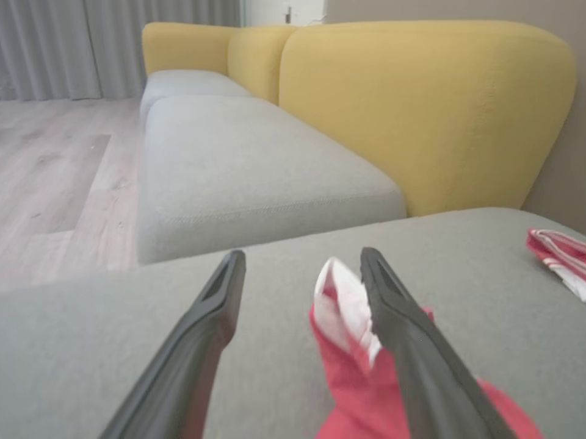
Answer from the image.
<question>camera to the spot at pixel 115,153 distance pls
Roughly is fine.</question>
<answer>171cm.</answer>
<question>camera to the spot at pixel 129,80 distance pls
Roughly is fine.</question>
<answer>315cm.</answer>
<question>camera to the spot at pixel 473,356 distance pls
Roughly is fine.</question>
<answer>24cm.</answer>
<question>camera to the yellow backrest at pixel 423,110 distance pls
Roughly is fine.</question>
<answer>67cm.</answer>
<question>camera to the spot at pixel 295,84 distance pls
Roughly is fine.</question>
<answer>132cm.</answer>
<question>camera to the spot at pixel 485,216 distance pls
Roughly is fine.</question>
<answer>52cm.</answer>
